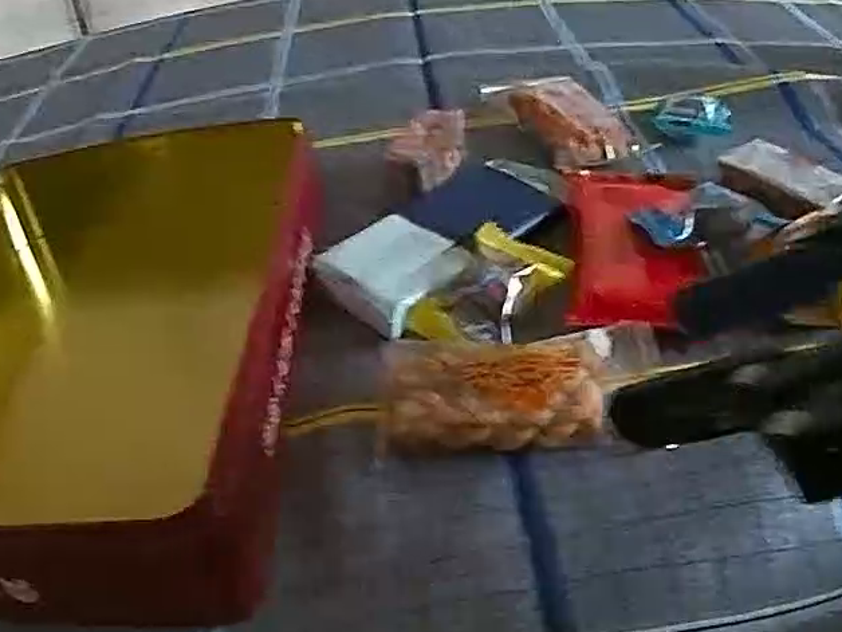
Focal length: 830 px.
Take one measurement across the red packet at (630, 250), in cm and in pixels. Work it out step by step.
True size: about 4.8 cm
Edge pixels: (578, 250), (692, 250)
Size in pixels = 692 - 578 = 114 px
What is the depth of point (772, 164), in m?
0.35
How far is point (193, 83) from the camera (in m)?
0.54
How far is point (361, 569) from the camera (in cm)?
24.8
